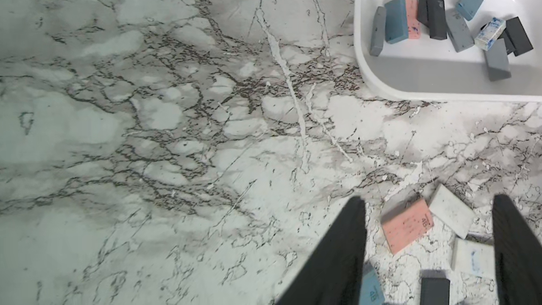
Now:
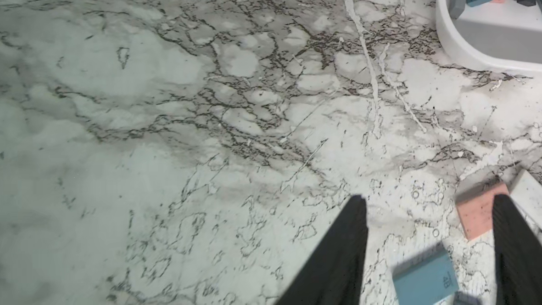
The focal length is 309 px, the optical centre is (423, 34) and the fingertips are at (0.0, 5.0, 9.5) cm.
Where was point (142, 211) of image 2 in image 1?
[53, 281]
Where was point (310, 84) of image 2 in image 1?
[236, 129]
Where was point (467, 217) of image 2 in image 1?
[391, 233]
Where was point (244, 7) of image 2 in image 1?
[166, 60]
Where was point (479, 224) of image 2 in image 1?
[401, 239]
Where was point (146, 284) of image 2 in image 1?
out of view
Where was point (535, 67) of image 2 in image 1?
[446, 95]
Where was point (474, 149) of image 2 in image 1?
[397, 172]
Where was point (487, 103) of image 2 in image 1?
[407, 128]
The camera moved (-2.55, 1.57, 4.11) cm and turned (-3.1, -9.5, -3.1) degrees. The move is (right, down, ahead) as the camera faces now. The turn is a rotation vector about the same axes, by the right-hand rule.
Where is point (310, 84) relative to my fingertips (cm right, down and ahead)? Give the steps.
Same point in image 1: (236, 129)
Lens distortion: small, but non-square pixels can throw off triangulation
Depth ~ 24.9 cm
Right of the camera ~ -9.2 cm
Down from the camera ~ 3.8 cm
From the fingertips = (right, down, depth) - fingertips = (-9.2, 3.8, 24.9) - (0.0, 5.0, 9.5) = (-9.2, -1.2, 15.4) cm
Between the fingers? no
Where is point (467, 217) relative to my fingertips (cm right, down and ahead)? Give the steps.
Same point in image 1: (391, 233)
Lens distortion: small
Without the rotation = (391, 233) rotated by (3.1, 9.5, 3.1) degrees = (433, 208)
Parallax in x = 433 - 467 = -34 px
Pixels from centre = 433 - 423 = 10 px
Depth = (focal length * move right - pixels from centre * move ahead) / parallax = (309 * (-2.55) - 10 * 4.11) / (-34) = (-787.95 - 41.1) / (-34) = -829.05 / (-34) = 24.4 cm
Right of the camera ~ 3.4 cm
Down from the camera ~ 13.5 cm
From the fingertips = (right, down, depth) - fingertips = (3.4, 13.5, 24.4) - (0.0, 5.0, 9.5) = (3.4, 8.5, 14.9) cm
Between the fingers? no
